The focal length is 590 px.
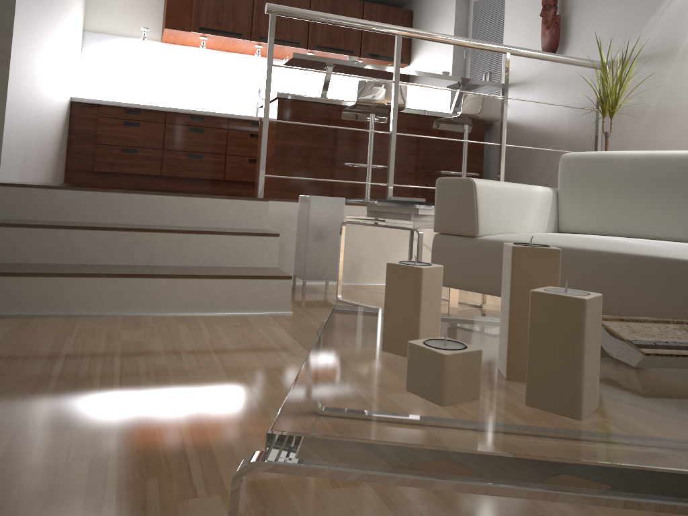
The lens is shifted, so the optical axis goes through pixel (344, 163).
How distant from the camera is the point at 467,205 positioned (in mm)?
2039

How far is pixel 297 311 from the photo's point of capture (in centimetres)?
243

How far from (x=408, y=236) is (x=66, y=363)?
216 centimetres

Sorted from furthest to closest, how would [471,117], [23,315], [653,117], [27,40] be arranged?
[471,117]
[653,117]
[27,40]
[23,315]

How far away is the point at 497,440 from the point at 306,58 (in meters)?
3.95

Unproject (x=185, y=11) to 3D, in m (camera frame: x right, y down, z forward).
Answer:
(-1.60, -1.53, 5.92)

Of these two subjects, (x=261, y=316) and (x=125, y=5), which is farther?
(x=125, y=5)

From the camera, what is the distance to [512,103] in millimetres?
4896

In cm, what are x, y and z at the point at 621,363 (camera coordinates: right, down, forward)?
(44, 31, 93)

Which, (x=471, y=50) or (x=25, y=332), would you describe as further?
(x=471, y=50)

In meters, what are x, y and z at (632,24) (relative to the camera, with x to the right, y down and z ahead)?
(1.85, -0.89, 3.77)

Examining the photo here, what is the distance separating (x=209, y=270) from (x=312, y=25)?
4416 millimetres

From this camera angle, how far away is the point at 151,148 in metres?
5.75

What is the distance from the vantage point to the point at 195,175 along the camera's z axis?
19.3ft

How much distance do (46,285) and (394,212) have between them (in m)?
1.40

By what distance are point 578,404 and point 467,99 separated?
3805 mm

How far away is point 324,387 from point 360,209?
8.47 feet

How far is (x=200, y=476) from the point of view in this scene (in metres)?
0.99

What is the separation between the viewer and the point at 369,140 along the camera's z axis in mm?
4273

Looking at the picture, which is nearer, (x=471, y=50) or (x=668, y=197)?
(x=668, y=197)

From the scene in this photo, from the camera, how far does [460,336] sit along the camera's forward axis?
1.05 meters

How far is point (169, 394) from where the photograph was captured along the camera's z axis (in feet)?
4.50

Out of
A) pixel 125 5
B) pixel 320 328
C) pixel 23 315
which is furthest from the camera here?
pixel 125 5
